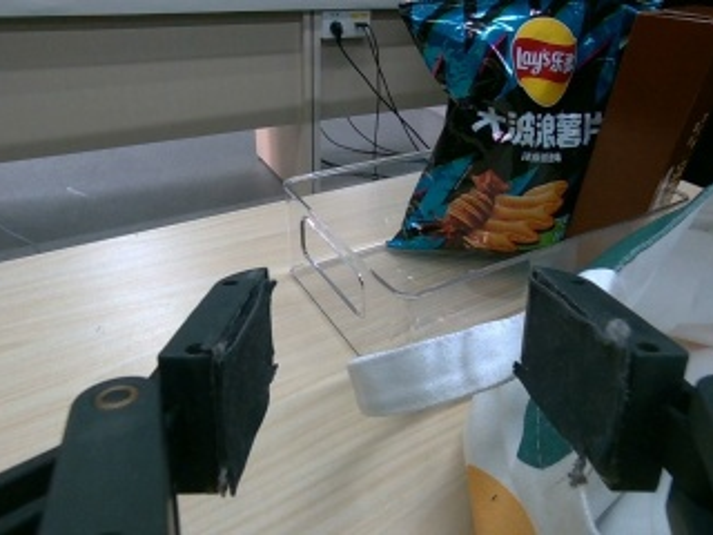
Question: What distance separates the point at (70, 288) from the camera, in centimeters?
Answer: about 35.7 cm

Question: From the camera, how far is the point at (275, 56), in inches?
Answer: about 59.2 in

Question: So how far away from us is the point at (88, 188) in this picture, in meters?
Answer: about 1.900 m

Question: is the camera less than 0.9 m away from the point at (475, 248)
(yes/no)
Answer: yes

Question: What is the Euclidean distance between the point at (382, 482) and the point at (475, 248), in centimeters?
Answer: about 20.8 cm

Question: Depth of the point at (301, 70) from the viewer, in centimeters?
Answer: about 156.8 cm

